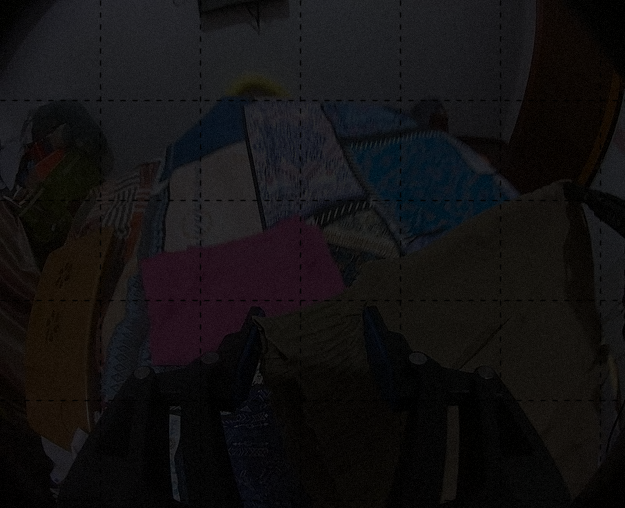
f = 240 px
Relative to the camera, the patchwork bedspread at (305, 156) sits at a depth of 39 centimeters.
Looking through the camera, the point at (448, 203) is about 31 centimeters away.
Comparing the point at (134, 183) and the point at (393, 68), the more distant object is the point at (393, 68).
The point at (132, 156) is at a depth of 102 centimeters.
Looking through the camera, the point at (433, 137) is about 41 centimeters away.
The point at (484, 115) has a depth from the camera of 134 centimeters.
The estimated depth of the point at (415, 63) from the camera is 99 centimeters.
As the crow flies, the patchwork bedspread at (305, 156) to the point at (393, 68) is 118 centimeters.
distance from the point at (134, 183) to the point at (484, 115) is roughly 228 centimeters
